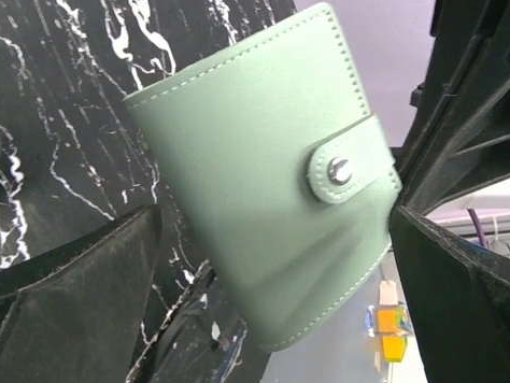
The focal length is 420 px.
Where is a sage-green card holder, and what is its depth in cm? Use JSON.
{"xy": [268, 143], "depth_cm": 13.3}
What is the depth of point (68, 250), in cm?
9.8
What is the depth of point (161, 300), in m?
0.295
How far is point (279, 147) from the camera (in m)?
0.135
